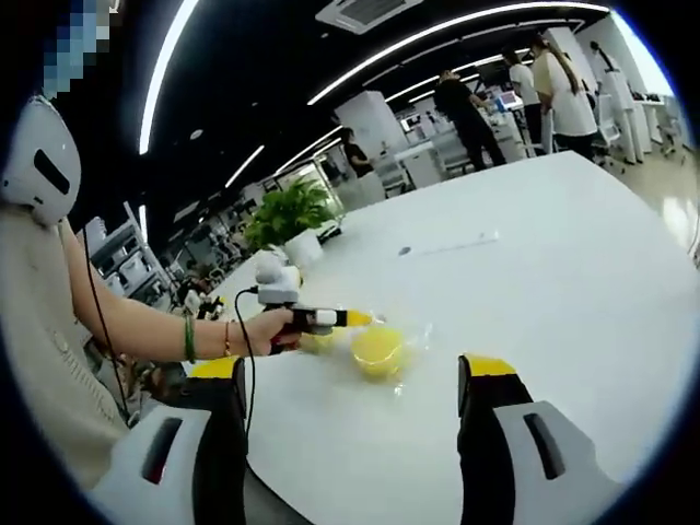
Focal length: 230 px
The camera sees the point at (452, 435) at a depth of 0.18 m.
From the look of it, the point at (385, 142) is 4.98 m from the camera.
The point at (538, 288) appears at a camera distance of 0.27 m.
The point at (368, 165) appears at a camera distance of 3.13 m.
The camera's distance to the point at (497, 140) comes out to 2.16 m.
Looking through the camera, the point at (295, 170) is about 5.31 m away.
